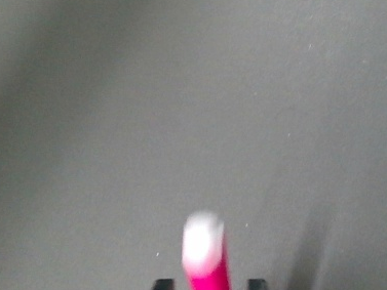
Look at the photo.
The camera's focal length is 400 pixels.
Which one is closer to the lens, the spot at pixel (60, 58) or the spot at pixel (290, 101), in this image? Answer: the spot at pixel (290, 101)
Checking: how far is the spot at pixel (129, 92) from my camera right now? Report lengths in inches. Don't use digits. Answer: thirteen inches
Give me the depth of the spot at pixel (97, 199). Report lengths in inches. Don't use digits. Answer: twelve inches
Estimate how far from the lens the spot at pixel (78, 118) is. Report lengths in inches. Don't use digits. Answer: fourteen inches
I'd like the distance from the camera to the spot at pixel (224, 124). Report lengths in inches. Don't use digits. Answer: twelve inches
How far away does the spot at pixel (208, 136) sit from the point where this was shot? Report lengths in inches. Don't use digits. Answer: twelve inches
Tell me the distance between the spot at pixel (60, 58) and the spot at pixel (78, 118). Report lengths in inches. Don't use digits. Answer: three inches
